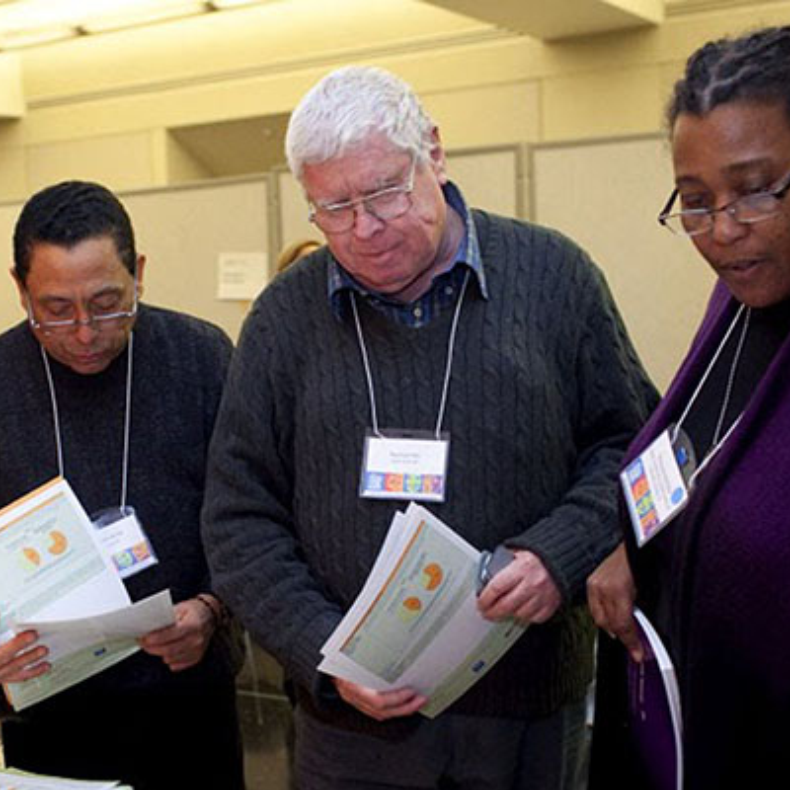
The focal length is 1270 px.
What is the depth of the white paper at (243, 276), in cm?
416.4
